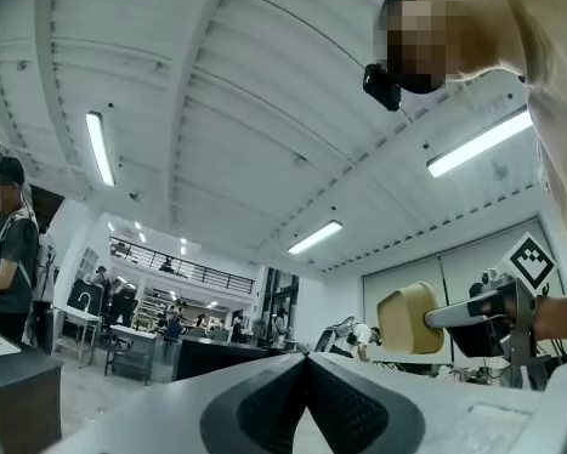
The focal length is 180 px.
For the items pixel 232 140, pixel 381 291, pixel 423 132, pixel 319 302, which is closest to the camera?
pixel 423 132

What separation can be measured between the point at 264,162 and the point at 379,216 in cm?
182.3

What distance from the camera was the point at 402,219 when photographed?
2517 millimetres

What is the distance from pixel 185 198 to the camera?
113.04 inches

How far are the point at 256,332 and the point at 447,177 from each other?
5353mm

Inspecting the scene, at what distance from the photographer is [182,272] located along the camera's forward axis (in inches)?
184.76

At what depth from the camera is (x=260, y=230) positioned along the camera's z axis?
3.41m

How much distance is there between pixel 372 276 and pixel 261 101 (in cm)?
363.0

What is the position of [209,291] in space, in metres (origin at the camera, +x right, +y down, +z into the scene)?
(-2.107, 1.754, 4.788)

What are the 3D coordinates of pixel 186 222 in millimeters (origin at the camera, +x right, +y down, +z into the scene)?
(-1908, -124, 3481)

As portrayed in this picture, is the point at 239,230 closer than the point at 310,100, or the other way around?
the point at 310,100

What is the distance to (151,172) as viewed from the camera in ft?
7.99

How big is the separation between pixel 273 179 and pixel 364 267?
2.69m

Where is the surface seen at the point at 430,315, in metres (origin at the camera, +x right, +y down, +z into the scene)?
(0.198, 0.113, 0.182)

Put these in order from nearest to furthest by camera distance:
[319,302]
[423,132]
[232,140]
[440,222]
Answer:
[423,132] → [232,140] → [440,222] → [319,302]

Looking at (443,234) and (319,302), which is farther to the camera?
(319,302)

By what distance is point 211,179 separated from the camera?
2.46 m

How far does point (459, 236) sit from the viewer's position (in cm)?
217.2

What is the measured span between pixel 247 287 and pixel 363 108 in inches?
196.23

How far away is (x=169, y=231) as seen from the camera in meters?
3.52

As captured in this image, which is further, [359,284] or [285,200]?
[359,284]

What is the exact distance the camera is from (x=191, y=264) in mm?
4865

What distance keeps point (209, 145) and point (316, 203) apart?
4.906 ft
